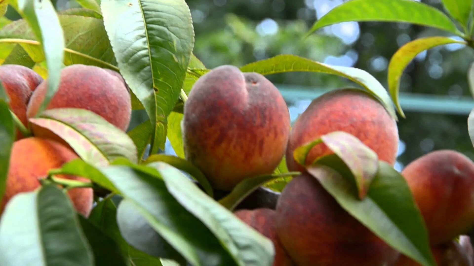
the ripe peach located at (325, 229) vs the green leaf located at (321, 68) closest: The ripe peach
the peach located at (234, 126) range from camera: 20.1 inches
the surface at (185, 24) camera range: 22.4 inches
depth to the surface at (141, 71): 21.6 inches
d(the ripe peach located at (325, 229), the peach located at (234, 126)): 3.3 inches
